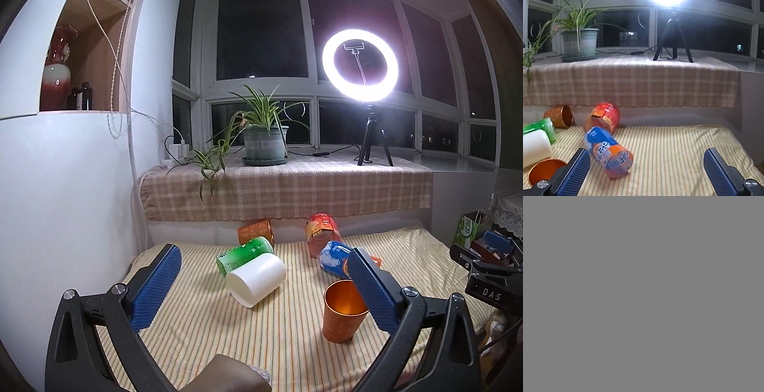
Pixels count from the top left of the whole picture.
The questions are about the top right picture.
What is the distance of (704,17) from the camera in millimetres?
1119

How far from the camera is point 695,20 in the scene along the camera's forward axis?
3.699ft

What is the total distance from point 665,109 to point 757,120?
15.16 inches

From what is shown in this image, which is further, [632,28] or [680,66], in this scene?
[632,28]

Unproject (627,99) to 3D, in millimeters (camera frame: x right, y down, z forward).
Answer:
(-48, 3, 490)

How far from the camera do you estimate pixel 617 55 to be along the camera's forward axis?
0.66m

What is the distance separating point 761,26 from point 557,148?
164.0 cm

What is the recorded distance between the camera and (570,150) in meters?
0.38

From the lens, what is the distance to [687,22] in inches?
44.53

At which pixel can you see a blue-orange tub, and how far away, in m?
(608, 153), 0.289 m

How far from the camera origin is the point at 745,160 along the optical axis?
326 millimetres

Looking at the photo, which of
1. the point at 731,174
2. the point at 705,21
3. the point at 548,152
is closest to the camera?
the point at 731,174

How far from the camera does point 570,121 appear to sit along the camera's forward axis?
0.51 meters

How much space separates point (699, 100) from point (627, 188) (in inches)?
13.35

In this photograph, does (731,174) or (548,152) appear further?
(548,152)

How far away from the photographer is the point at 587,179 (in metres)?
0.29

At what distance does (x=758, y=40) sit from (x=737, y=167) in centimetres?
134.6

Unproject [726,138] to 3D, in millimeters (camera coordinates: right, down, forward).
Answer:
(236, 113, 418)
